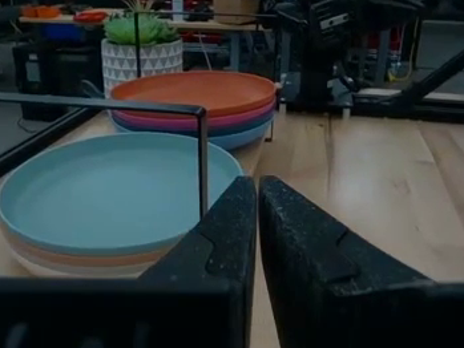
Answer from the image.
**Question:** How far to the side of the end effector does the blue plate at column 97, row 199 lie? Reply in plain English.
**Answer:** 12.1 centimetres to the left to line up with the blue plate at column 97, row 199.

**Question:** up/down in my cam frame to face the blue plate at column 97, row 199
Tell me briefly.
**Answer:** Down, in the camera frame.

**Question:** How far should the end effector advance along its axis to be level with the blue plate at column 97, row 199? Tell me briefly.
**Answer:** 23.2 centimetres ahead.

